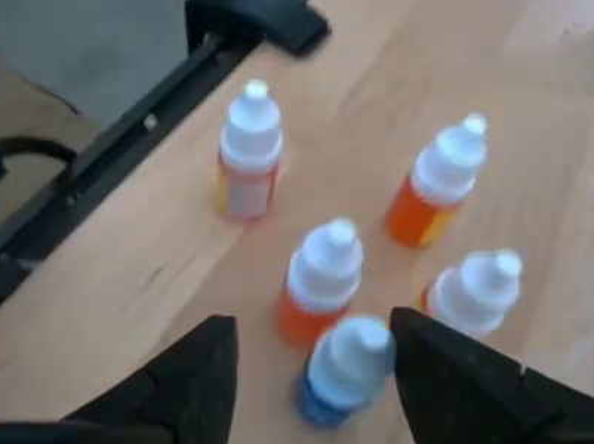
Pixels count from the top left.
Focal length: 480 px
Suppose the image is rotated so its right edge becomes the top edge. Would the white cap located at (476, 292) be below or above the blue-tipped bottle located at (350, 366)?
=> above
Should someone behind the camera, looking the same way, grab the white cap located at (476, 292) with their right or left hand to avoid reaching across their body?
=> right
